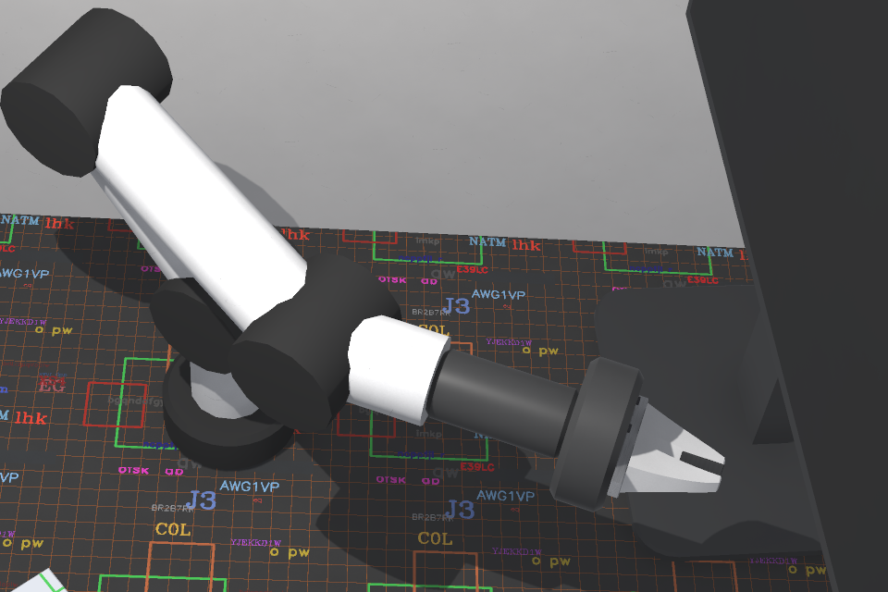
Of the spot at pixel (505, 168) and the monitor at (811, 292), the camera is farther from the spot at pixel (505, 168).
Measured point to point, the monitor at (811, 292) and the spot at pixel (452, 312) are 1.0 feet apart.
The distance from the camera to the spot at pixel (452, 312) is 4.4 feet.
